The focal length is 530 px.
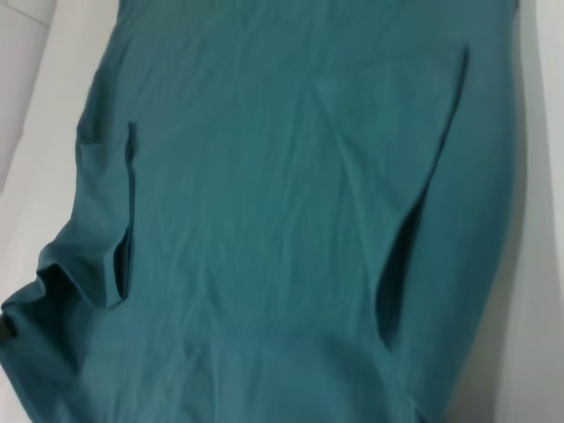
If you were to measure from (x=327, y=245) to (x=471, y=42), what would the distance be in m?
0.12

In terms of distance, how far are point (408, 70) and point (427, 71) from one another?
0.01 m

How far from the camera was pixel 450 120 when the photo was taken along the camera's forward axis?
0.25 m

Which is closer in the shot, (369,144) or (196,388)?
(369,144)

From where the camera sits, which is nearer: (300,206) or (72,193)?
(300,206)

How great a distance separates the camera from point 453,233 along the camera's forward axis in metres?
0.23

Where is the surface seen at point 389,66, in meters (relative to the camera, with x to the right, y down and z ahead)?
(0.054, -0.077, 0.282)

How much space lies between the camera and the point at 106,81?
0.61m

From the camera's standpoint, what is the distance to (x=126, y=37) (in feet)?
2.04

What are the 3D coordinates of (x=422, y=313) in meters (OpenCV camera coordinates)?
(0.057, 0.042, 0.226)

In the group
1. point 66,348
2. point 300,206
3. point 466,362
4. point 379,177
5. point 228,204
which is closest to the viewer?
point 466,362

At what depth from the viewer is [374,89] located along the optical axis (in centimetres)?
28.6

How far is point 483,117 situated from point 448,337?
0.10 m

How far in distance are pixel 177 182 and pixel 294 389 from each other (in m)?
0.21

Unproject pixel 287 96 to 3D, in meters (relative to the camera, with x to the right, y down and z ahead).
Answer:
(0.001, -0.076, 0.346)

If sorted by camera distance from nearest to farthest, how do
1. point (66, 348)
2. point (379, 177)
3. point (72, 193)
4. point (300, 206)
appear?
point (379, 177), point (300, 206), point (66, 348), point (72, 193)

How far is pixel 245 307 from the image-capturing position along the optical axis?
0.31 metres

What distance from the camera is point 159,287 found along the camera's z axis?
393 millimetres

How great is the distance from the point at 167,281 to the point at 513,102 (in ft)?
0.85

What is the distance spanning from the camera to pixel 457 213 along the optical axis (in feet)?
0.74

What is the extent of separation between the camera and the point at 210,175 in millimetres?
388

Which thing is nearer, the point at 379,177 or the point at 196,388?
the point at 379,177

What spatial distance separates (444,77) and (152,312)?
256 mm
